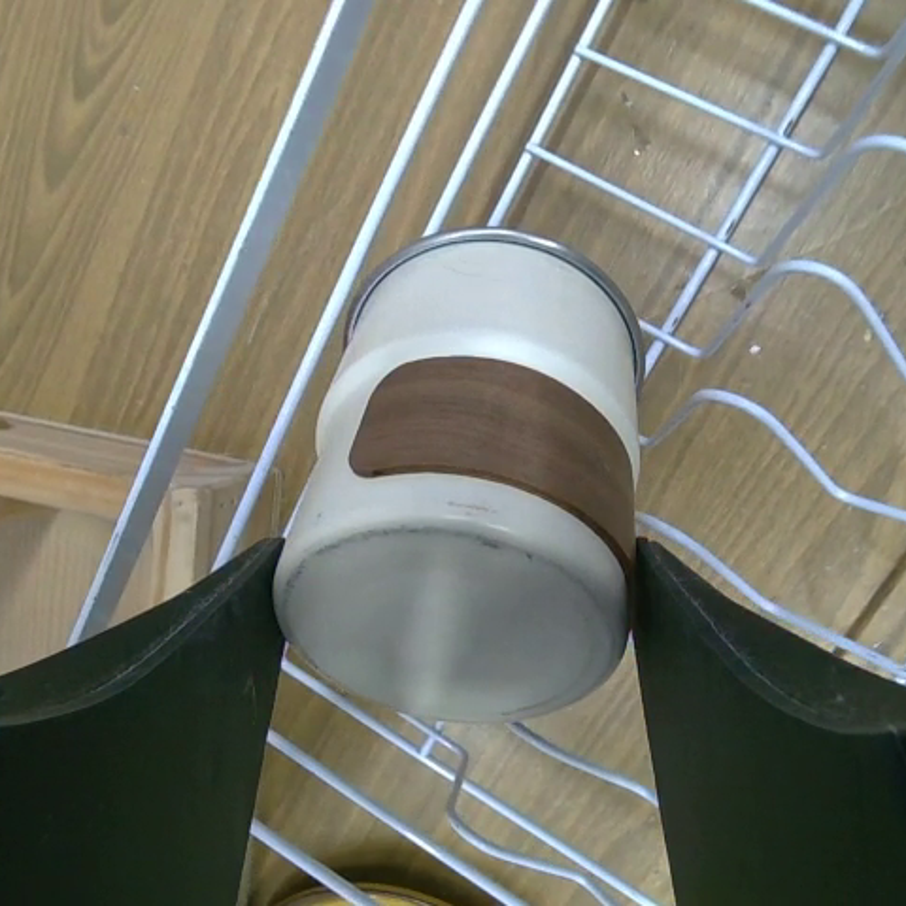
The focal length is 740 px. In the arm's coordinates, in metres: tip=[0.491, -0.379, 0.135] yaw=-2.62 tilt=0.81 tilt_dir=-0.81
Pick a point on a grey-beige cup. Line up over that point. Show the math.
Grey-beige cup: pixel (480, 474)
Where the gripper would land: (462, 555)
Error right in the image ≈ 0.011 m
Error up in the image ≈ 0.020 m
Image right, in the arm's axes = (cos(yaw), sin(yaw)) = (cos(-2.62), sin(-2.62)) = (-0.867, -0.498)
Image up, in the arm's axes = (-sin(yaw), cos(yaw)) = (0.498, -0.867)
Move = error right * image right + error up * image up = 0.011 * (-0.867, -0.498) + 0.020 * (0.498, -0.867) = (0.000, -0.023) m
Target = tip + move = (0.491, -0.379) + (0.000, -0.023) = (0.491, -0.402) m
Length of the move = sqrt(0.000^2 + (-0.023)^2) = 0.023 m
Lined up to begin with (within 0.02 m)? 0.023 >= 0.02, so no
